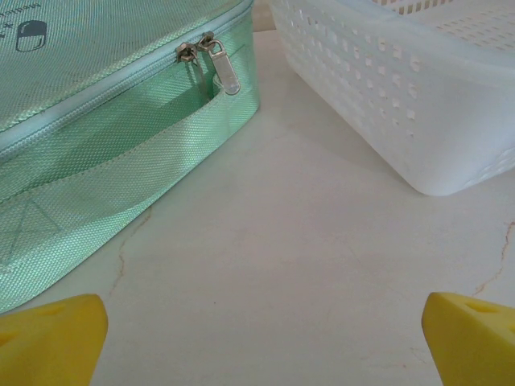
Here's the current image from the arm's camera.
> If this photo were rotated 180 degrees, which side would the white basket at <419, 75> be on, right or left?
Left.
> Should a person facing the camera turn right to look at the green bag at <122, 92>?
Yes.
